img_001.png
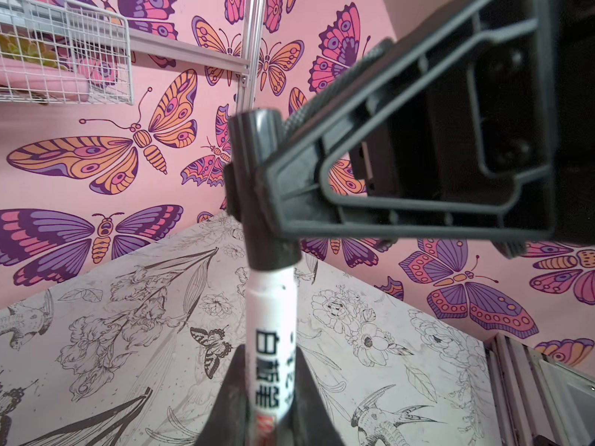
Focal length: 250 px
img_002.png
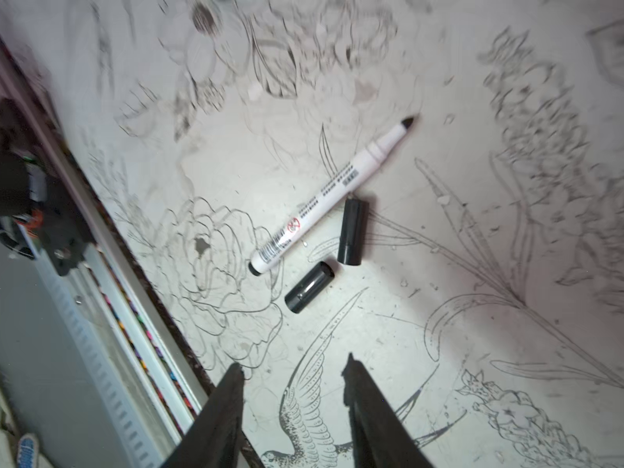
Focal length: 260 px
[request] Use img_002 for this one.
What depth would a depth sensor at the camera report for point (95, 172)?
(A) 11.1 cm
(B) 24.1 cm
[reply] (B)
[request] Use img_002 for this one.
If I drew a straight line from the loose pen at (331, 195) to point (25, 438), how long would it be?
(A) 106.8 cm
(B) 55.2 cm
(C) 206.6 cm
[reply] (B)
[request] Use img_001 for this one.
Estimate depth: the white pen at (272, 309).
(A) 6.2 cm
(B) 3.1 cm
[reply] (A)
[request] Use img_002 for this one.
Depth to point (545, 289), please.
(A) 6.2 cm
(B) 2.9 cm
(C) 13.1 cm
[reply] (C)
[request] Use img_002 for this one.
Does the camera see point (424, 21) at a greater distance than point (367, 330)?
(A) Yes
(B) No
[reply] (B)
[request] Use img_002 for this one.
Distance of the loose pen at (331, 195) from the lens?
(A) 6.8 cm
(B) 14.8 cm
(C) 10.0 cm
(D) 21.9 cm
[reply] (B)
